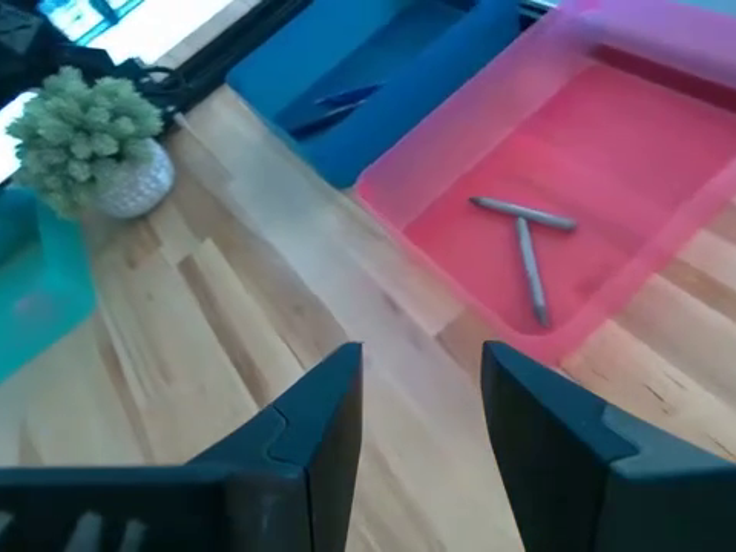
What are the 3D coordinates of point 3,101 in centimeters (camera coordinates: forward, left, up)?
(84.3, 61.2, 29.2)

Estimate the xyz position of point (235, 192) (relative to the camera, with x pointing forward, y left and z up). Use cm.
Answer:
(51.6, 13.6, 8.6)

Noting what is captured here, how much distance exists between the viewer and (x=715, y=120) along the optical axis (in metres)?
0.35

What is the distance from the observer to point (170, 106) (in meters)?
0.61

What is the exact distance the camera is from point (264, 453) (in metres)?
0.06

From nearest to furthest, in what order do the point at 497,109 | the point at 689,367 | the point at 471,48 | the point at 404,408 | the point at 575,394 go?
1. the point at 575,394
2. the point at 689,367
3. the point at 404,408
4. the point at 497,109
5. the point at 471,48

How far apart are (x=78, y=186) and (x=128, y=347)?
16.3cm

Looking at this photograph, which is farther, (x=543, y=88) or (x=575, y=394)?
(x=543, y=88)

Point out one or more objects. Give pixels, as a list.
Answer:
- translucent green bin (5, 308)

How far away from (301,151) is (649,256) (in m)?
0.28

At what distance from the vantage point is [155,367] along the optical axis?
1.417 ft

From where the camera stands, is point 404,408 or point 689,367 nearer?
point 689,367

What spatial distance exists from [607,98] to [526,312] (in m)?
0.20

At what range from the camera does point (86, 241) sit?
0.57 m

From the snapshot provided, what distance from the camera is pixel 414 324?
0.36m

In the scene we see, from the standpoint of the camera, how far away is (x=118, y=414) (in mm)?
420

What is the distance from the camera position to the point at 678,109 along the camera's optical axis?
369mm

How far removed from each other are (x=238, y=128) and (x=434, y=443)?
42.8cm
